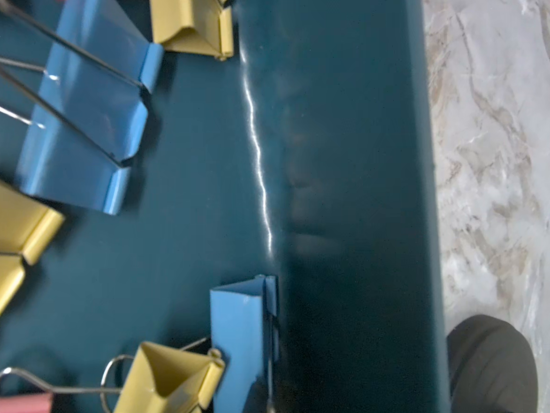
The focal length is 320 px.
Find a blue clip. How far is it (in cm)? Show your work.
Position in the image: (66, 171)
Edges: (65, 202), (120, 7)
Span in pixels = sqrt((120 - 65)**2 + (202 - 7)**2) = 203 px
Real span ~ 5.0 cm
Depth = focal length * real span / span in pixels = 320 * 5.0 / 203 = 7.9 cm
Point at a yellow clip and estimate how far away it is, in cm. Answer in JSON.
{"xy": [191, 16], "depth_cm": 8.9}
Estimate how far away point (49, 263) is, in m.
0.092
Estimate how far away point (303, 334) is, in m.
0.125
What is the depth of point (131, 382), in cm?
8.4
